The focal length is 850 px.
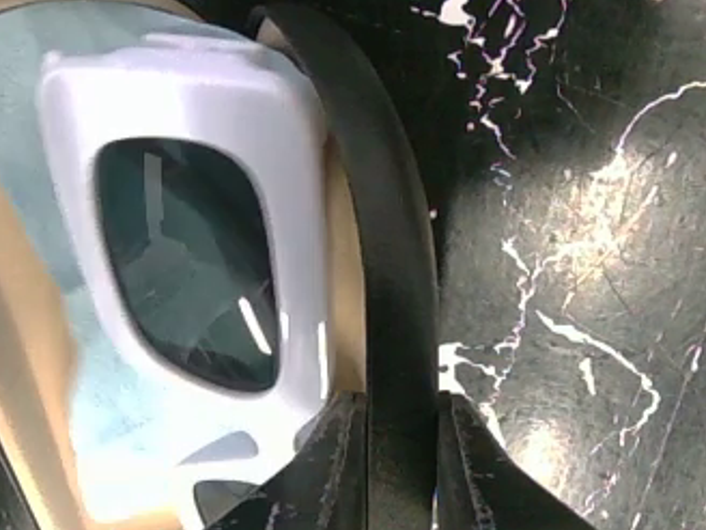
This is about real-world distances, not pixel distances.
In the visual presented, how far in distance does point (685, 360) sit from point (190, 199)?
0.390 feet

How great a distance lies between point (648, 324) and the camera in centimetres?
18.5

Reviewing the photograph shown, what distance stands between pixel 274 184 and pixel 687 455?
0.136m

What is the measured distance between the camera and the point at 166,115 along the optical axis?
4.80 inches

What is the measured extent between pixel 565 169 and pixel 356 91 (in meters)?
0.070

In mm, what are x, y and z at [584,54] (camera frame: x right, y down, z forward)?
(44, -40, 158)

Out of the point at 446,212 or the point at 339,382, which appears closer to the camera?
the point at 339,382

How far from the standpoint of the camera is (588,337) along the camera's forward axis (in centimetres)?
19.0

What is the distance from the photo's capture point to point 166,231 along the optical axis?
0.453 ft

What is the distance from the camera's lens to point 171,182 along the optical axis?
133mm

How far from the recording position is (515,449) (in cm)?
21.2

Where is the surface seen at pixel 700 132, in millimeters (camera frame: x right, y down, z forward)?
(68, -26, 160)

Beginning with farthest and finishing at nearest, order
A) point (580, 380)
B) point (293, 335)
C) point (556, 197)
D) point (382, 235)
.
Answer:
point (580, 380)
point (556, 197)
point (293, 335)
point (382, 235)

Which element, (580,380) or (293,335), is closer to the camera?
(293,335)

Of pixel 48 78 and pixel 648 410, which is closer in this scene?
pixel 48 78

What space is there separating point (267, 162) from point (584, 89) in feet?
0.239

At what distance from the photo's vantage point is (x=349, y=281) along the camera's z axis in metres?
0.131

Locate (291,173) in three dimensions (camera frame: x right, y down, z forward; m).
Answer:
(-0.008, -0.013, 0.120)

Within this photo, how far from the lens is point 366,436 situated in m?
0.119

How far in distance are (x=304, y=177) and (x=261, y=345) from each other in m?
0.035

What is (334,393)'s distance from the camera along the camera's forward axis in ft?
0.460

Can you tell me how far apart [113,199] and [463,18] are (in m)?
0.073

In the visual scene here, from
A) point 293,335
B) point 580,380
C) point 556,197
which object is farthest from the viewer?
point 580,380
